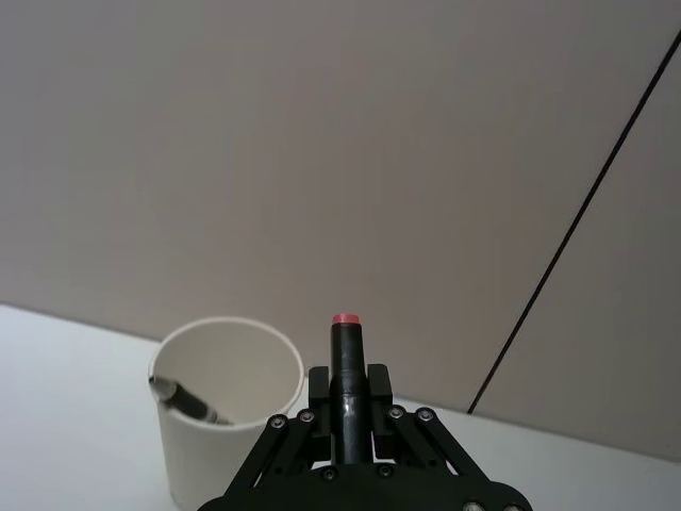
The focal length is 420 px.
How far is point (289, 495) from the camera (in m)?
0.11
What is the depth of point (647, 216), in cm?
29.6
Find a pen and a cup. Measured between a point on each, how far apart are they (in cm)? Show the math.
Pen: at (343, 358), depth ≈ 16.8 cm
Cup: at (217, 430), depth ≈ 21.7 cm
Difference in the image plane ≈ 8.2 cm
Depth difference = 21.7 - 16.8 = 4.9 cm
Straight-line distance = √(difference in the image plane² + depth difference²) = √(8.2² + 4.9²) = 9.6 cm
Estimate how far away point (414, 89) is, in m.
0.27
